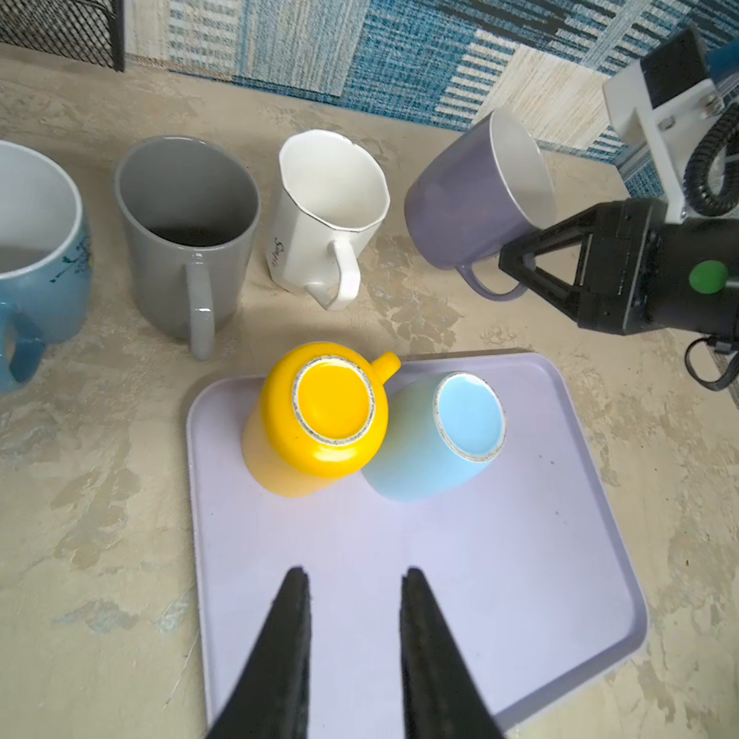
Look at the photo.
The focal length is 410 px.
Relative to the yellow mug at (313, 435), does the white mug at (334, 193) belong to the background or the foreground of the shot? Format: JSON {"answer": "the background"}
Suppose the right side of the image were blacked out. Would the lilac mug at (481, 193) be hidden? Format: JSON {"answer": "yes"}
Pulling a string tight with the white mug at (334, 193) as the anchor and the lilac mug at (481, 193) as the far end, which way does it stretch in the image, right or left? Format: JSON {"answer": "right"}
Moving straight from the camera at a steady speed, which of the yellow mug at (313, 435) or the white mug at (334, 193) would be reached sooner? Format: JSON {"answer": "the yellow mug"}
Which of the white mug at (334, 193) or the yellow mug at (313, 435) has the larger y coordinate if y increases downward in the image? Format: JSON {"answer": "the yellow mug"}
